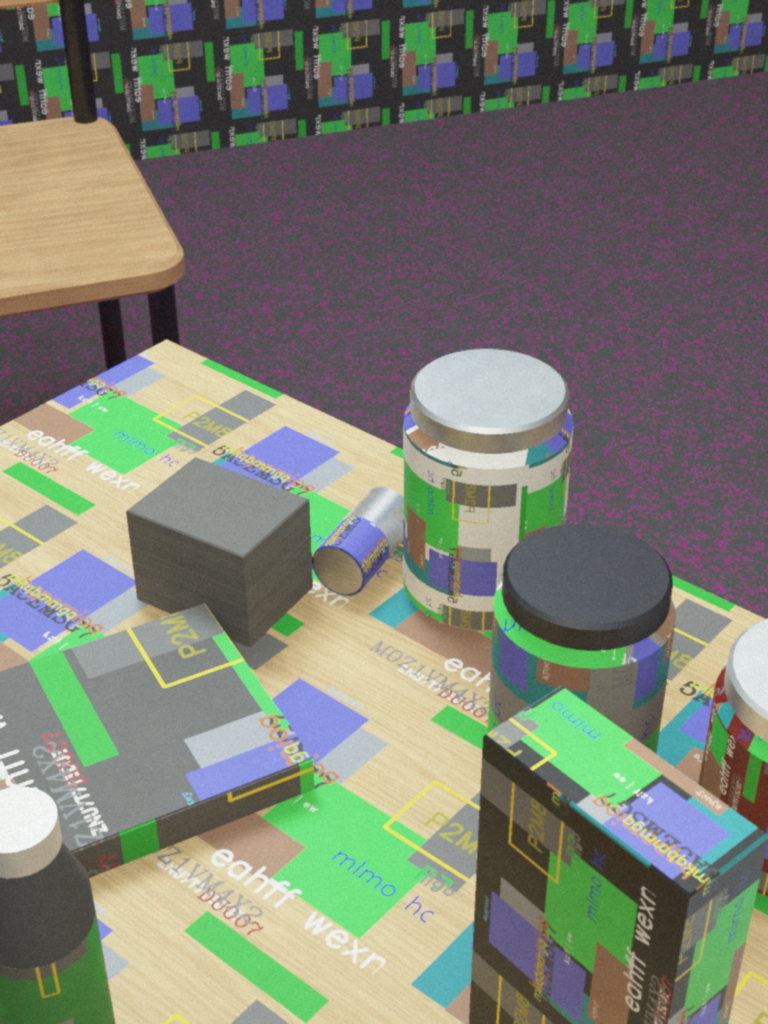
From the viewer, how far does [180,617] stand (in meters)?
0.783

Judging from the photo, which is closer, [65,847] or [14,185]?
[65,847]

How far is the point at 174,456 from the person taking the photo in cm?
93.8

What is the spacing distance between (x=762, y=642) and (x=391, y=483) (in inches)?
12.61

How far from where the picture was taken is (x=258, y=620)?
0.791m

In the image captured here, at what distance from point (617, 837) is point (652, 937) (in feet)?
0.115

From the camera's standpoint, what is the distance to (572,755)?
50.1 cm

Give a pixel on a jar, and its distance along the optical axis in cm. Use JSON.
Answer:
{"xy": [479, 476], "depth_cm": 73.9}

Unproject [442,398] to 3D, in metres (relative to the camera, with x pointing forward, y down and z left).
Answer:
(0.750, -0.056, -0.029)

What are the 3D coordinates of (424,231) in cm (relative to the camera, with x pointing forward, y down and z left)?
(258.7, -47.7, -6.9)

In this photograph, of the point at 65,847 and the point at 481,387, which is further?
the point at 481,387

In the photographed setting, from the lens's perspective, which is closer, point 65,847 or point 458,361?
point 65,847

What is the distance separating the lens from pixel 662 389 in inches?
85.59

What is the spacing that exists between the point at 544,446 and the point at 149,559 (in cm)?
21.7

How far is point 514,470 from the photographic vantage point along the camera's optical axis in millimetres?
737

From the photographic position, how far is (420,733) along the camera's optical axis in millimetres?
743

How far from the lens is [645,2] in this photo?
3007mm

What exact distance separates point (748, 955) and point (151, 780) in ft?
0.891
